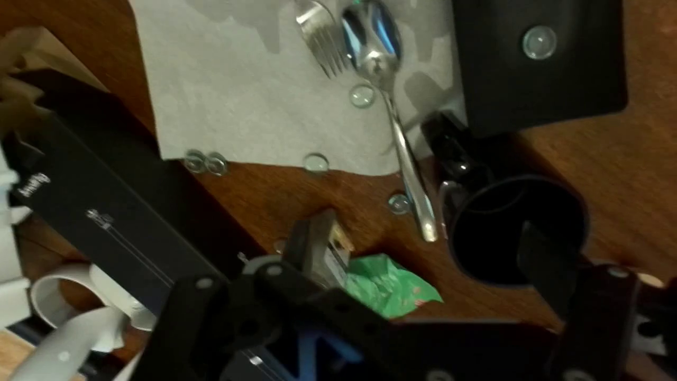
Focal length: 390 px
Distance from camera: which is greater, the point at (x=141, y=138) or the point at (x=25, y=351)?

the point at (x=25, y=351)

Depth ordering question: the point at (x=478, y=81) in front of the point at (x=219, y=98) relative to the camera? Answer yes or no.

yes

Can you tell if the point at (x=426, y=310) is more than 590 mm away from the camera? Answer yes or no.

no

